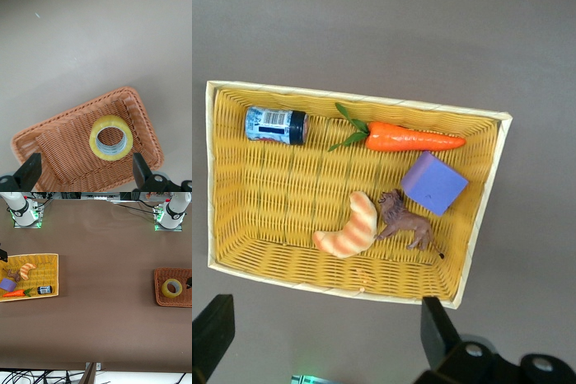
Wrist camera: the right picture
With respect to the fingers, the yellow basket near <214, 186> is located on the left.
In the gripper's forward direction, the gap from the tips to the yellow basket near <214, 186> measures 28.9 centimetres.
